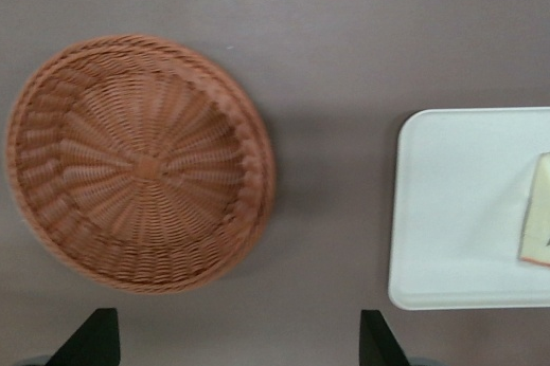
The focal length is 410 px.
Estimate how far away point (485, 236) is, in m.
0.519
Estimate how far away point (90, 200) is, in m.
0.501
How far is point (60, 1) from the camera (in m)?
0.441
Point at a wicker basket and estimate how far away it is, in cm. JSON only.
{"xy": [141, 165], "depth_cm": 48.8}
